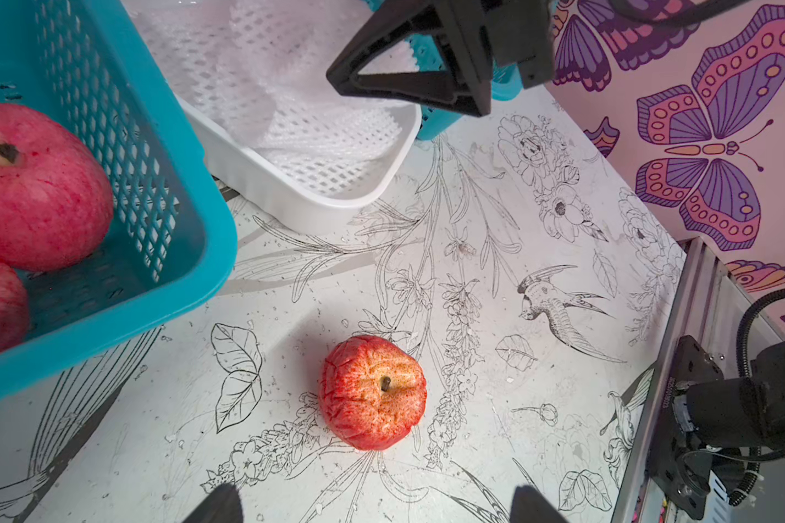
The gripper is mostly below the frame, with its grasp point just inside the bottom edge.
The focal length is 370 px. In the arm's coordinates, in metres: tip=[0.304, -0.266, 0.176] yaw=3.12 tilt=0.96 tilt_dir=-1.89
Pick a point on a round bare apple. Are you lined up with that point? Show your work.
Round bare apple: pixel (372, 382)
Going straight down, the gripper lands at: (275, 490)
Offset right in the image ≈ 0.040 m
Offset up in the image ≈ 0.055 m
Image right, in the arm's axes = (cos(yaw), sin(yaw)) = (cos(3.12), sin(3.12)) = (-1.000, 0.022)
Image up, in the arm's axes = (-sin(yaw), cos(yaw)) = (-0.022, -1.000)
Move = offset right × image right + offset up × image up = 0.040 × (-1.000, 0.022) + 0.055 × (-0.022, -1.000) = (-0.041, -0.054) m
New position = tip + move = (0.304, -0.266) + (-0.041, -0.054) = (0.263, -0.320) m
Length of the move = √((-0.041)² + (-0.054)²) = 0.068 m
Lined up (within 0.02 m)? 0.068 ≥ 0.02, so no
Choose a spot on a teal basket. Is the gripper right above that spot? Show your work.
Teal basket: pixel (28, 38)
Going straight down, the gripper lands at: (275, 490)
Offset right in the image ≈ -0.190 m
Offset up in the image ≈ 0.246 m
Image right, in the arm's axes = (cos(yaw), sin(yaw)) = (cos(3.12), sin(3.12)) = (-1.000, 0.022)
Image up, in the arm's axes = (-sin(yaw), cos(yaw)) = (-0.022, -1.000)
Move = offset right × image right + offset up × image up = -0.190 × (-1.000, 0.022) + 0.246 × (-0.022, -1.000) = (0.185, -0.250) m
New position = tip + move = (0.304, -0.266) + (0.185, -0.250) = (0.489, -0.516) m
Length of the move = √(0.185² + (-0.250)²) = 0.311 m
Lined up (within 0.02 m)? 0.311 ≥ 0.02, so no
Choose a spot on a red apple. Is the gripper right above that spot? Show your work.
Red apple: pixel (13, 183)
Going straight down, the gripper lands at: (275, 490)
Offset right in the image ≈ -0.143 m
Offset up in the image ≈ 0.119 m
Image right, in the arm's axes = (cos(yaw), sin(yaw)) = (cos(3.12), sin(3.12)) = (-1.000, 0.022)
Image up, in the arm's axes = (-sin(yaw), cos(yaw)) = (-0.022, -1.000)
Move = offset right × image right + offset up × image up = -0.143 × (-1.000, 0.022) + 0.119 × (-0.022, -1.000) = (0.140, -0.122) m
New position = tip + move = (0.304, -0.266) + (0.140, -0.122) = (0.444, -0.388) m
Length of the move = √(0.140² + (-0.122)²) = 0.186 m
Lined up (within 0.02 m)? 0.186 ≥ 0.02, so no
